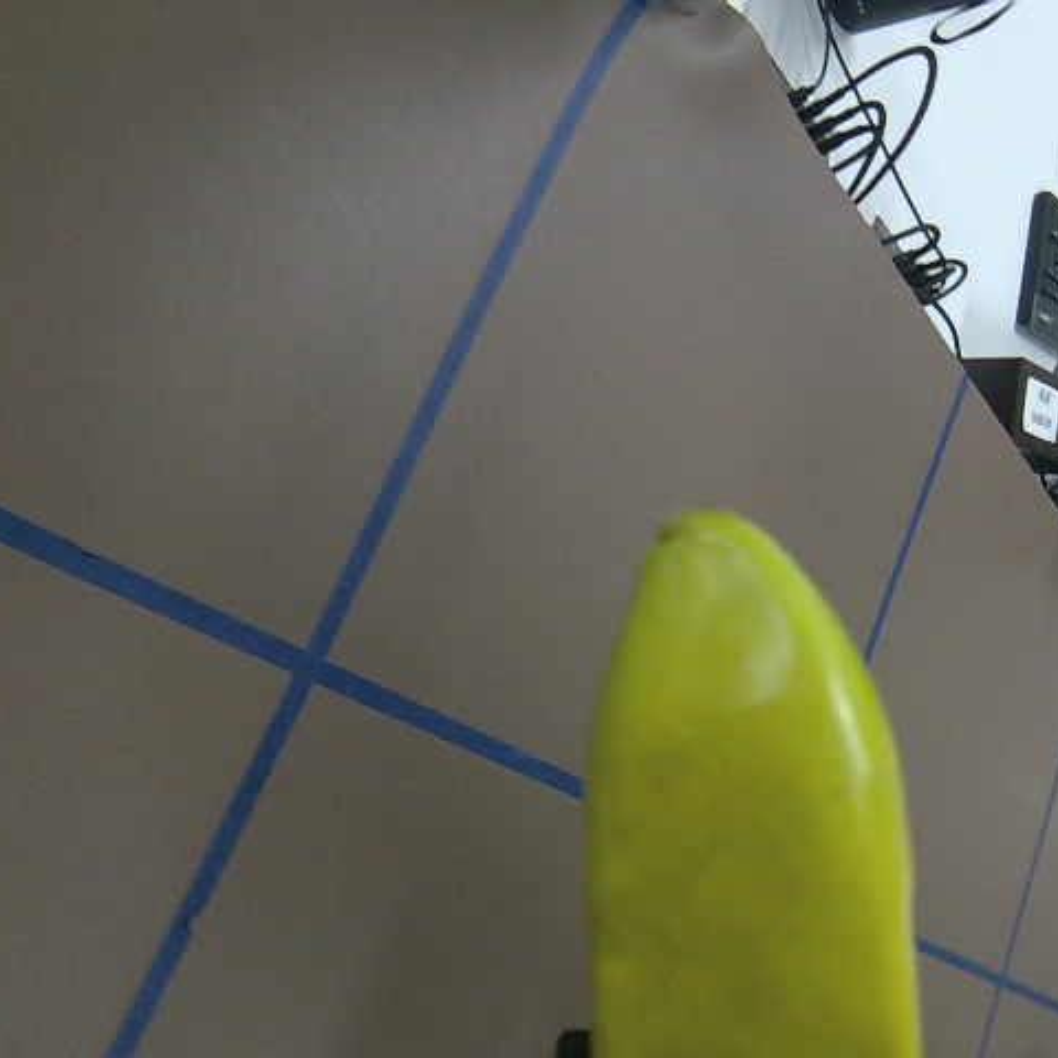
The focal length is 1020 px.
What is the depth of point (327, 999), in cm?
43.0
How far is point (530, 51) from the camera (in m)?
0.455
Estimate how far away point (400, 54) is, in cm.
41.0
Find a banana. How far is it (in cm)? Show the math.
Location: (750, 871)
Opposite edges: (587, 791), (900, 781)
Apparent span = √((900 − 587)² + (791 − 781)²) = 313 px
True span ≈ 3.8 cm
Depth = focal length × true span / apparent span = 1020 × 3.8 / 313 = 12.4 cm
